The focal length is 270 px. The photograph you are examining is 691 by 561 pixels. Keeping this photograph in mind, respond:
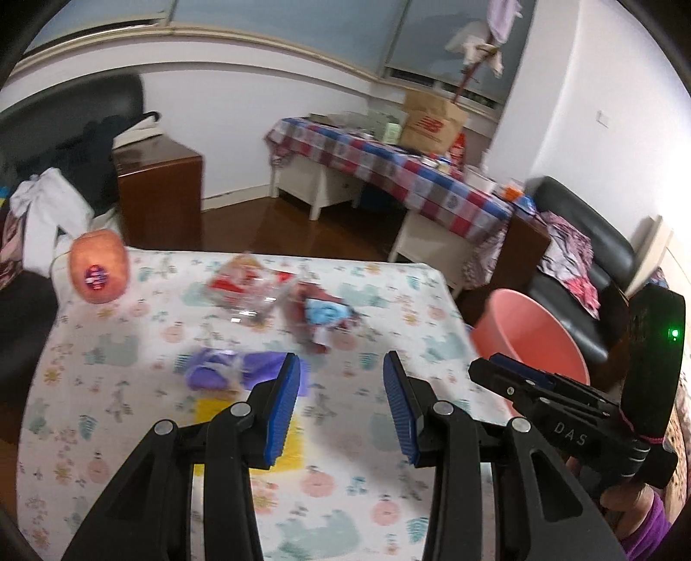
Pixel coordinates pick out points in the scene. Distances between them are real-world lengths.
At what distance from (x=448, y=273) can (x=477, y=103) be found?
47.21 inches

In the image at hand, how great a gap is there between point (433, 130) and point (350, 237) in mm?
761

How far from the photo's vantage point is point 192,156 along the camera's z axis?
40.8 cm

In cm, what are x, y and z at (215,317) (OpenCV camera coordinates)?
(-12.9, 2.4, 24.6)

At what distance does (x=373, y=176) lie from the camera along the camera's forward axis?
1134mm

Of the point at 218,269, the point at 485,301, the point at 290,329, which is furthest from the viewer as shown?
the point at 485,301

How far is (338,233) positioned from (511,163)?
1120 mm

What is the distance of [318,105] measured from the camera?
139.6 cm

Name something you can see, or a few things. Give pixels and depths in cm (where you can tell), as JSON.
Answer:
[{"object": "checked-cloth table", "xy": [389, 168], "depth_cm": 106.5}, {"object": "clear red wrapper", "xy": [246, 287]}, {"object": "sticker", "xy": [99, 268]}, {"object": "black sofa", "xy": [606, 248]}, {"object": "purple wrapper", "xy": [225, 367], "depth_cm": 18.8}, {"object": "brown cabinet", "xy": [160, 190], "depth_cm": 38.6}]

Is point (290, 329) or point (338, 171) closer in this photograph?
point (290, 329)

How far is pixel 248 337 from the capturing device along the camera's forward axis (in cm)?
24.1

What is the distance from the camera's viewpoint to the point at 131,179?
0.324 metres

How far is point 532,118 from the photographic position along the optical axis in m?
0.973

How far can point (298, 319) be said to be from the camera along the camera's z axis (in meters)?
0.261

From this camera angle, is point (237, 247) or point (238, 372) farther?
point (237, 247)

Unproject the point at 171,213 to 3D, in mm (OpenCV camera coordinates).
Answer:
(-344, -160, 434)

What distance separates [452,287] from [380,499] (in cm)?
114.4

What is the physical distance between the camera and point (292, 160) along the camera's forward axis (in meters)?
1.395
